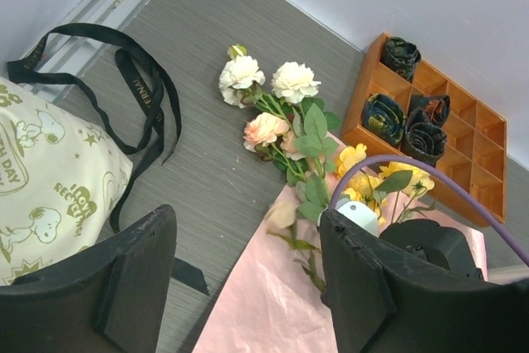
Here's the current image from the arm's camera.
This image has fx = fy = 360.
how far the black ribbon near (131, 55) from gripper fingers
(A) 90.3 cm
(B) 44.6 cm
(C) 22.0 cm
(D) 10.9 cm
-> B
